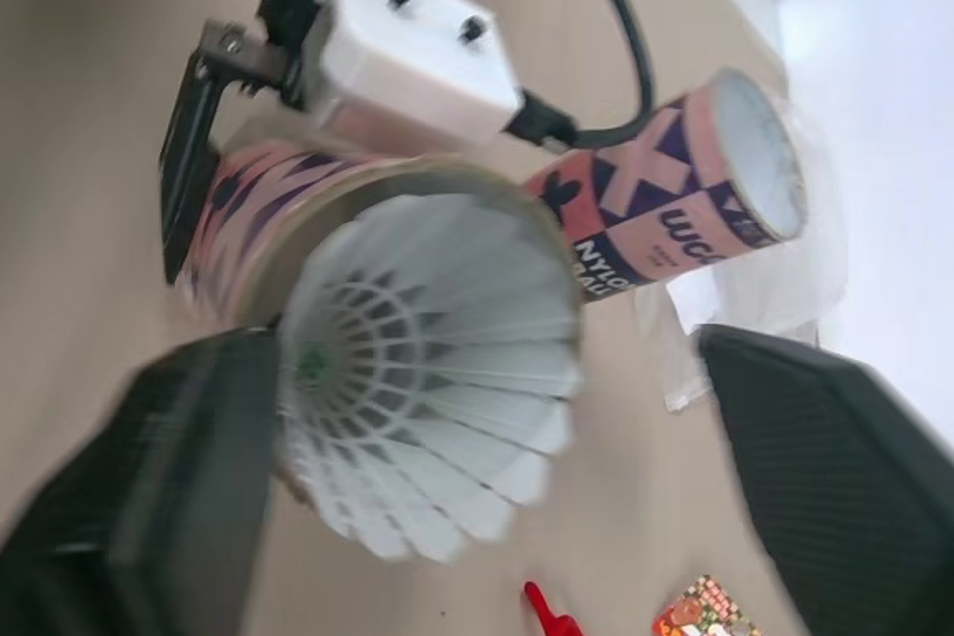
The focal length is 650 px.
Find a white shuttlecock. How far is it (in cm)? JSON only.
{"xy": [482, 375], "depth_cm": 14.8}
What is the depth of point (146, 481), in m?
0.06
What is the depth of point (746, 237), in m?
0.22
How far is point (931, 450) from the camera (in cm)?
6.2
